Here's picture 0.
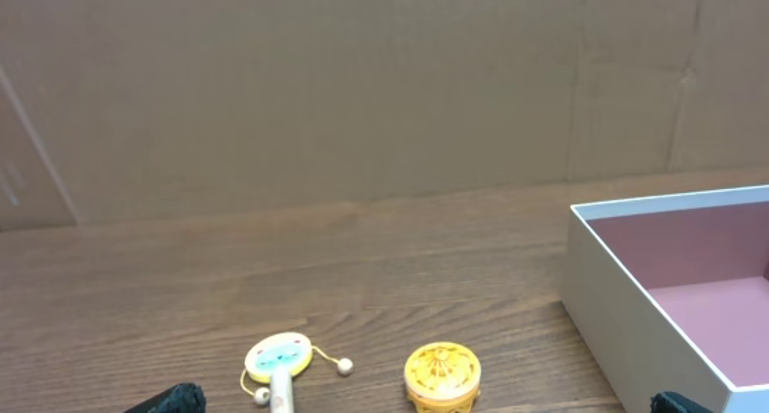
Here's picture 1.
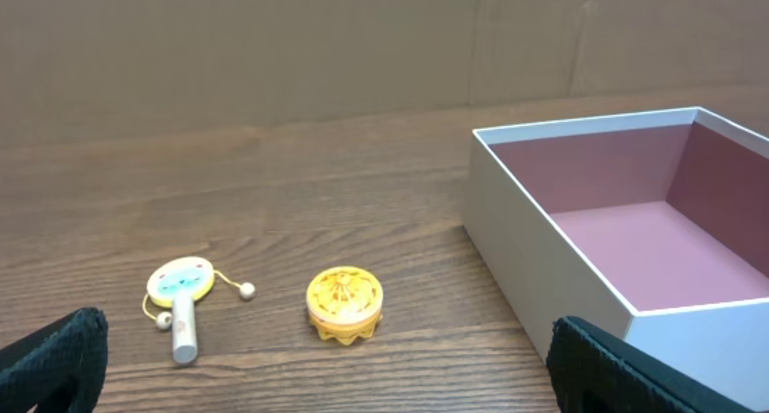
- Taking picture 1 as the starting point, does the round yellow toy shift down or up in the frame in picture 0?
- down
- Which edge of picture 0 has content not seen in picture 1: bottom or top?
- top
